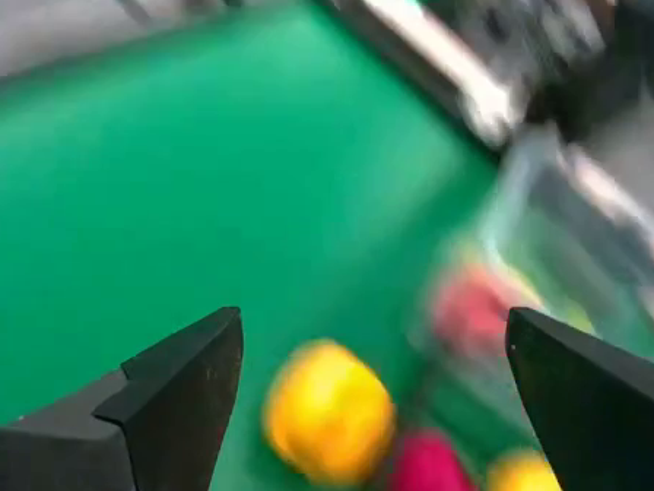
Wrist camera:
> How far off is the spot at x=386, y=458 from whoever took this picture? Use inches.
roughly 14.7 in
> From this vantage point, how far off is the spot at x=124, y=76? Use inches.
roughly 19.4 in
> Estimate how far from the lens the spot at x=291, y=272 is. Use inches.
roughly 17.3 in
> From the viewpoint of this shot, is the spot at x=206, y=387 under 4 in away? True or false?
true
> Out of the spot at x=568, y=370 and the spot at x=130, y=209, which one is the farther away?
the spot at x=130, y=209
